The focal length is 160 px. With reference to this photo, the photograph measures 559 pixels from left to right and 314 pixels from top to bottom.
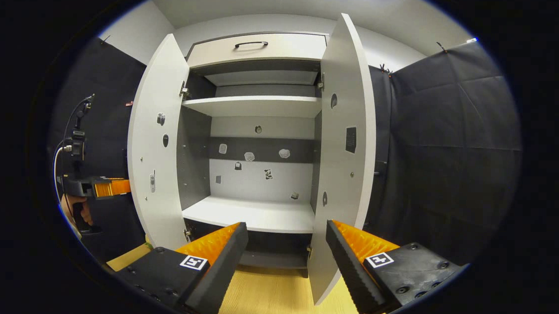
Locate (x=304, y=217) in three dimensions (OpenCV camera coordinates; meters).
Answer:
(0.087, 0.249, 0.529)

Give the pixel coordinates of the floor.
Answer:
[274,292]

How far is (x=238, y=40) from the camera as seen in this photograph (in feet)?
1.258

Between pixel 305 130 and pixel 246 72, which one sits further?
pixel 305 130

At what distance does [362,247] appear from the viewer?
83 mm

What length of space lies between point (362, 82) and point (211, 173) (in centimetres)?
72.0

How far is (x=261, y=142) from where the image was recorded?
0.694 metres

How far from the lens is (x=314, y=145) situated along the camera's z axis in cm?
68.1

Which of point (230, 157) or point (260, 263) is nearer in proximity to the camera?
point (260, 263)

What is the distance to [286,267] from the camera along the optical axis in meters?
0.468

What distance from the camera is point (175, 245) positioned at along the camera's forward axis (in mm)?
338

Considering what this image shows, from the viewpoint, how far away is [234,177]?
2.310 ft

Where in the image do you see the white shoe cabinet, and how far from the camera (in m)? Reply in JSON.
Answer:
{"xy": [256, 48], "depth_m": 0.385}

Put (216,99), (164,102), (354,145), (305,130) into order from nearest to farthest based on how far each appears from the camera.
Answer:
(354,145)
(164,102)
(216,99)
(305,130)

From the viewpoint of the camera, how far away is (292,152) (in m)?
0.693

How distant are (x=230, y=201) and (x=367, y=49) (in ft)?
5.078

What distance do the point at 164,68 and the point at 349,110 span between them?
45.0 cm

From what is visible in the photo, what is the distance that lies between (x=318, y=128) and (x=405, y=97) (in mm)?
747

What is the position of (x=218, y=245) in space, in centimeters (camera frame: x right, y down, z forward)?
(-4.7, 7.7, 9.8)
